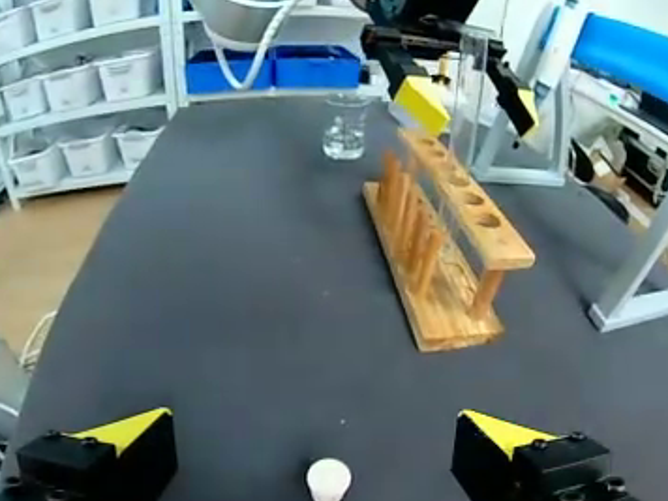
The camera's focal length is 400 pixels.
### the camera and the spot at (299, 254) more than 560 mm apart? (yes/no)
no

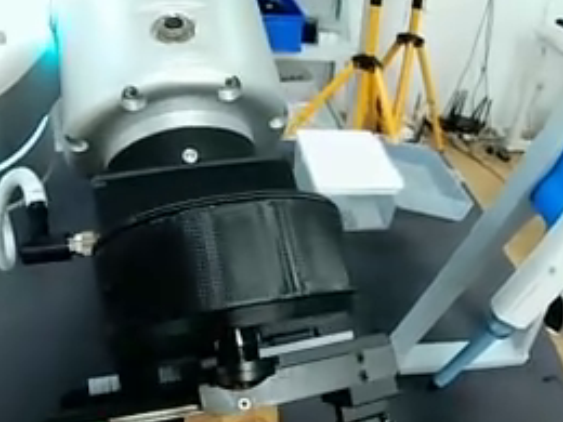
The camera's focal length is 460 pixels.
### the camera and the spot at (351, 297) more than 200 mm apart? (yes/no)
no

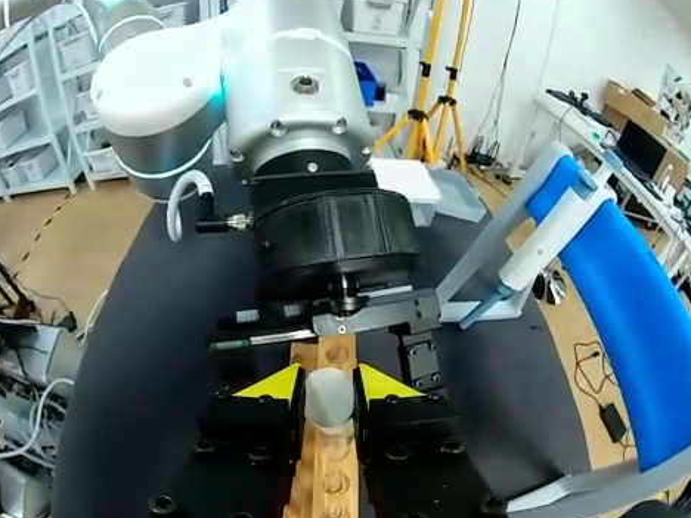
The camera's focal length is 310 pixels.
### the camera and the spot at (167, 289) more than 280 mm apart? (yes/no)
yes

